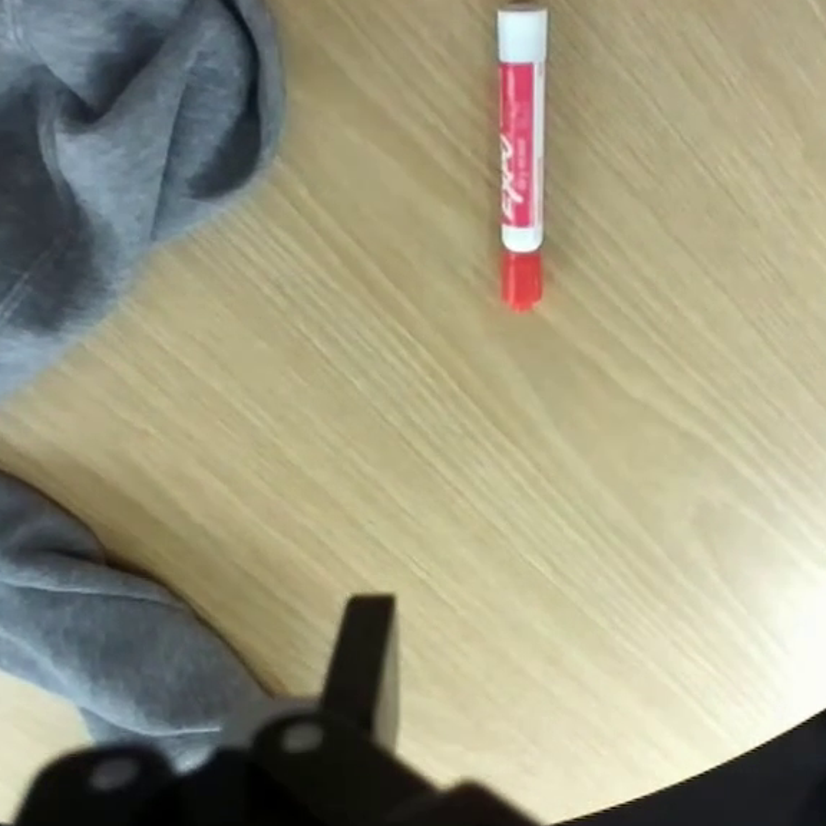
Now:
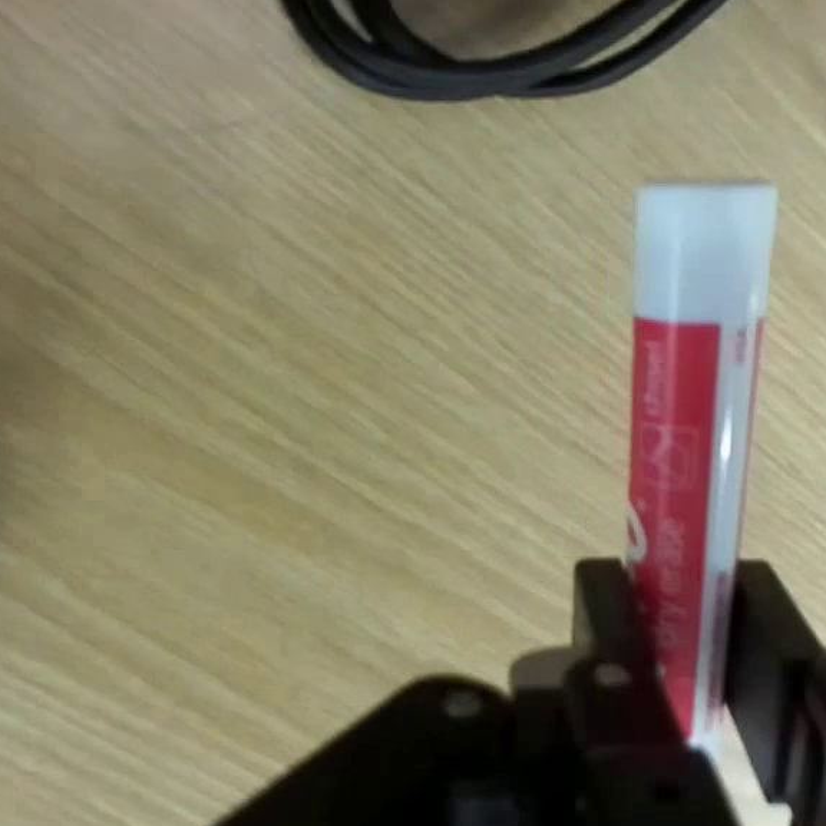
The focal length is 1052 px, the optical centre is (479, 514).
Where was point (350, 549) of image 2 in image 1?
[470, 207]
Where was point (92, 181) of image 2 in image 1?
out of view
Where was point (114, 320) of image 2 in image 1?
[366, 37]
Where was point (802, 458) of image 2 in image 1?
[761, 215]
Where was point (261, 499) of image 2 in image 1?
[426, 164]
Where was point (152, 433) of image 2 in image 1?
[373, 110]
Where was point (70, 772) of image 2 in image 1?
[288, 302]
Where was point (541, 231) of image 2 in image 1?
[624, 32]
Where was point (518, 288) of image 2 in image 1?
[603, 66]
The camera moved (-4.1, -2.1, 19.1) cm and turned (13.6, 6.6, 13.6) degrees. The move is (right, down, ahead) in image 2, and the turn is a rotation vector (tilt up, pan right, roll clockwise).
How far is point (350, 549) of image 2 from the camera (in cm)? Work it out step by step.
In image 1: (470, 207)
Lens distortion: small
Corrected for the turn = (470, 207) rotated by (-13.6, -6.6, -13.6) degrees = (310, 486)
Shift in y = 486 − 549 = -63 px
Pixels from centre = 486 − 514 = -28 px
Depth = (focal length × move down − pixels from centre × move ahead) ÷ shift = (1052 × (-2.1) − (-28) × 19.1) ÷ (-63) = (-2209.2 − (-534.8)) ÷ (-63) = -1674.4 ÷ (-63) = 26.6 cm
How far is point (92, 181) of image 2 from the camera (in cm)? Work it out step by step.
In image 1: out of view, so can't triangulate
Depth by eye ≈ 22.1 cm
